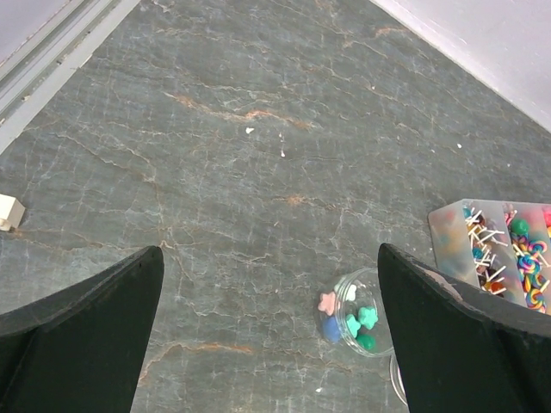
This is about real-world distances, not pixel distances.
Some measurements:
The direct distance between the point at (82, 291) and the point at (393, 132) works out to 48.0 cm.
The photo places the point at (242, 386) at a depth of 34.7 cm.
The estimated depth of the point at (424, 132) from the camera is 53.2 cm.
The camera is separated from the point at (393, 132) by 51.0 cm.
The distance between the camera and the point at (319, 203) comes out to 43.6 cm.
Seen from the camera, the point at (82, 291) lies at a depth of 9.7 cm.
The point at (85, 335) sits 8.8 cm from the camera.
